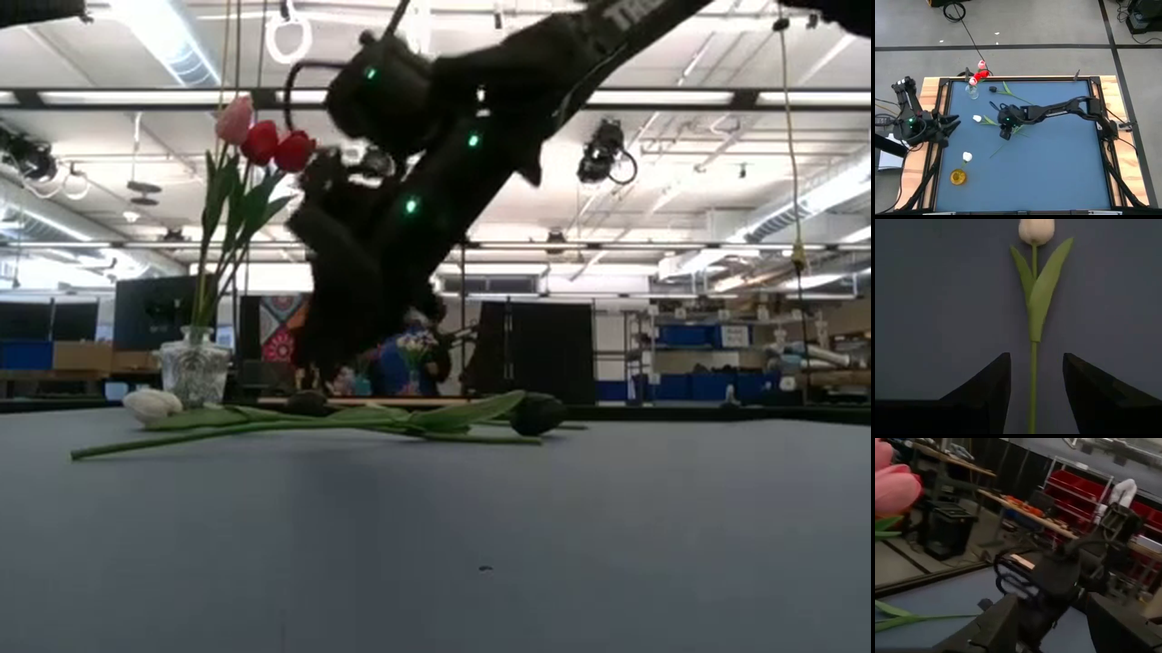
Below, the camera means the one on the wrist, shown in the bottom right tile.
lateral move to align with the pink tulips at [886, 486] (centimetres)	left 13.7
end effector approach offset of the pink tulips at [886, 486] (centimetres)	10.7
